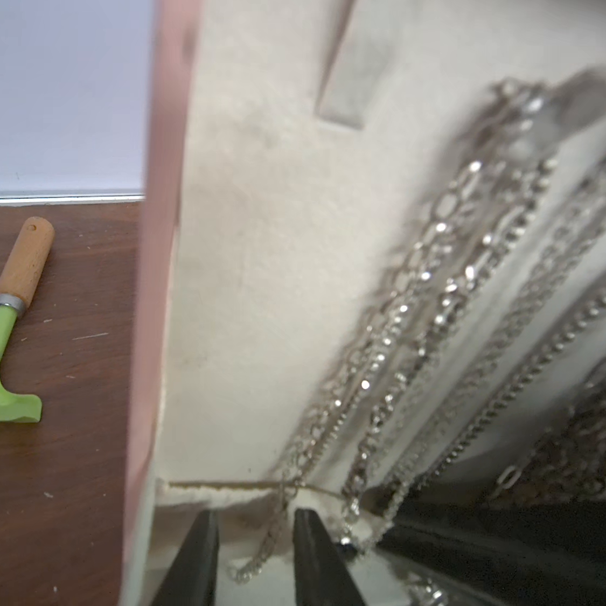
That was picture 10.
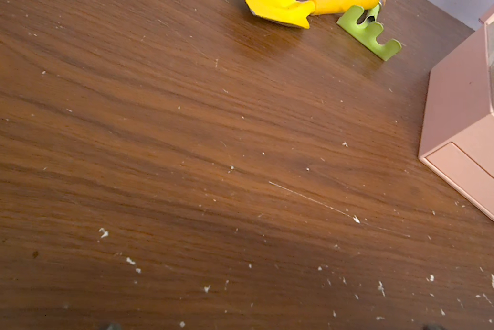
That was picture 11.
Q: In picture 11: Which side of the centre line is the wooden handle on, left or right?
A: right
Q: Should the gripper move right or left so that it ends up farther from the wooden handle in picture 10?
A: right
